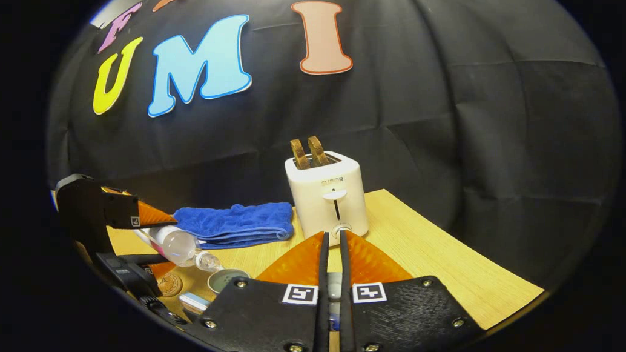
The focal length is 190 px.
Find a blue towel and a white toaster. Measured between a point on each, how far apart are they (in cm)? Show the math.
Blue towel: at (238, 227), depth ≈ 35.6 cm
White toaster: at (327, 186), depth ≈ 29.0 cm
Difference in the image plane ≈ 23.5 cm
Depth difference = 35.6 − 29.0 = 6.6 cm
Total distance = √(difference in the image plane² + depth difference²) = √(23.5² + 6.6²) = 24.4 cm
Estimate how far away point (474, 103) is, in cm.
37.2
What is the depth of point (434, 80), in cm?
45.3
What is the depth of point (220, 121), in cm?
44.1
